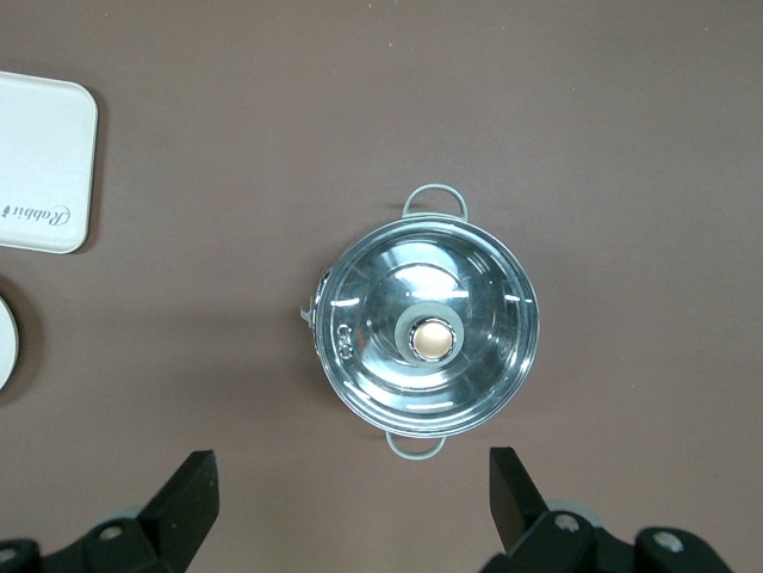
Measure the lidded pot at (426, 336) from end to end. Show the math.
Actual span ≈ 24.4 cm
Opposite edges: (343, 399), (510, 253)
Span in pixels = sqrt((510 - 343)^2 + (399 - 253)^2) = 222 px
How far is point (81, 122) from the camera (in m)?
0.593
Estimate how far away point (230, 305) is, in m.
0.624
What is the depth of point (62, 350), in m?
0.625
